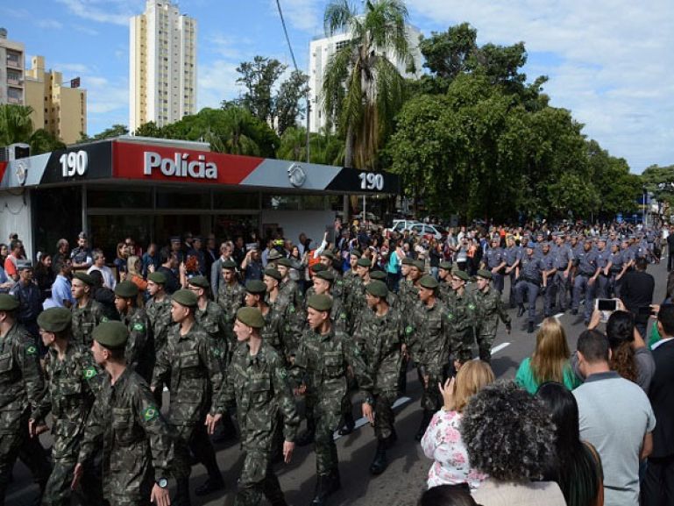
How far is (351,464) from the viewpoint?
6.24 metres

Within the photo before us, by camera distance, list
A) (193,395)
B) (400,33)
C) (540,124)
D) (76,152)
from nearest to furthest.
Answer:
1. (193,395)
2. (76,152)
3. (400,33)
4. (540,124)

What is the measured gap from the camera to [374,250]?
1622 centimetres

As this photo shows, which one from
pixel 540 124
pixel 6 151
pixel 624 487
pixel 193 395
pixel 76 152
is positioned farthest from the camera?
pixel 540 124

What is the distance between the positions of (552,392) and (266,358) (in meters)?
2.57

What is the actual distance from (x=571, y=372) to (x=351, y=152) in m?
20.5

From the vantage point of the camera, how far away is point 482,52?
37305 mm

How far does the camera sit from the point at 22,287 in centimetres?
865

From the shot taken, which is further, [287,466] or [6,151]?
[6,151]

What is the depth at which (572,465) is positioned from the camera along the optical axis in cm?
278

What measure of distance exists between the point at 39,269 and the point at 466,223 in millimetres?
24741

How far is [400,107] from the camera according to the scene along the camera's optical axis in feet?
79.3

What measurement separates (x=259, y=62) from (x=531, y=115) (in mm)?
33464

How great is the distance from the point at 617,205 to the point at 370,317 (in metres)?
67.8

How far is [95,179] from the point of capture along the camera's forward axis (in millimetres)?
12410

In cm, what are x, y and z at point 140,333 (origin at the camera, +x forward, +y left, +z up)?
(631, 210, -86)

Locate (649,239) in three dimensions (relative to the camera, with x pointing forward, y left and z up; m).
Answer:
(33.42, -17.77, 0.75)

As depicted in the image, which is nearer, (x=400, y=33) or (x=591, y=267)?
(x=591, y=267)

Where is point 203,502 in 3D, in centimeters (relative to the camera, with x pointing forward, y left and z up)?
(531, 120, -224)

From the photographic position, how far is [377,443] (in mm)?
6414

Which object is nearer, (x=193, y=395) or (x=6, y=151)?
(x=193, y=395)

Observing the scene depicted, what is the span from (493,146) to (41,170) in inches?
817

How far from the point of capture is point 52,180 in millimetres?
13114
